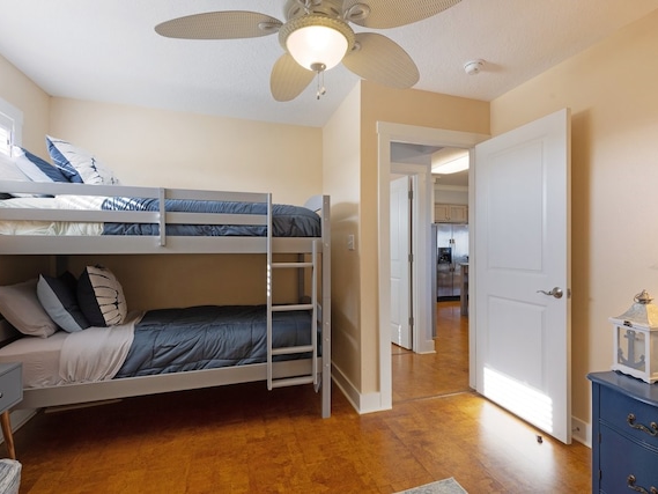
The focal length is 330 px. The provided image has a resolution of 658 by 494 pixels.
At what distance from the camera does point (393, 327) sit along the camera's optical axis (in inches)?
163

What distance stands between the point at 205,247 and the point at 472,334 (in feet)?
7.26

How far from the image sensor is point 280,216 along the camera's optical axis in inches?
89.2

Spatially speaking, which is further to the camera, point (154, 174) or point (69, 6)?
point (154, 174)

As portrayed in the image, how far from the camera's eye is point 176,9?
5.72ft

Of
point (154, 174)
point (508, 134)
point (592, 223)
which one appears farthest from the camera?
point (154, 174)

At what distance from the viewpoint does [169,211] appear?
2086mm

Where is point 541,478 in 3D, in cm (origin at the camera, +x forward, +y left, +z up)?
(167, -110, -119)

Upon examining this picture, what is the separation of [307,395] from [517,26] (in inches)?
113

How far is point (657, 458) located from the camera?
1.22 metres

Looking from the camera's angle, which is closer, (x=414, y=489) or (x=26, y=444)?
(x=414, y=489)

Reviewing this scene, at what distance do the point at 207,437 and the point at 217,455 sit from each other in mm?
227

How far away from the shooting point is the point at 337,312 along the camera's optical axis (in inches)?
118

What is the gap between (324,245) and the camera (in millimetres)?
2282

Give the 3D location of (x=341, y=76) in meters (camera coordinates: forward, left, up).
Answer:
(2.38, -0.10, 1.22)

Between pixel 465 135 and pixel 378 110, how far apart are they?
765 mm

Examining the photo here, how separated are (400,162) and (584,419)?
281 cm

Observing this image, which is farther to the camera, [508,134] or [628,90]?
[508,134]

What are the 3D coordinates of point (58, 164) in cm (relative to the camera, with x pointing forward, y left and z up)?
(227, 180, 55)

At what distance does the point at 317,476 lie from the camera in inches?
68.8

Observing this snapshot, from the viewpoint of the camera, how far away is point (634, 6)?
1.61 metres

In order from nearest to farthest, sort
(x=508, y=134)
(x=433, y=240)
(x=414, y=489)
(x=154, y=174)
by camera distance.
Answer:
1. (x=414, y=489)
2. (x=508, y=134)
3. (x=154, y=174)
4. (x=433, y=240)

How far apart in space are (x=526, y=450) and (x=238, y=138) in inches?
133
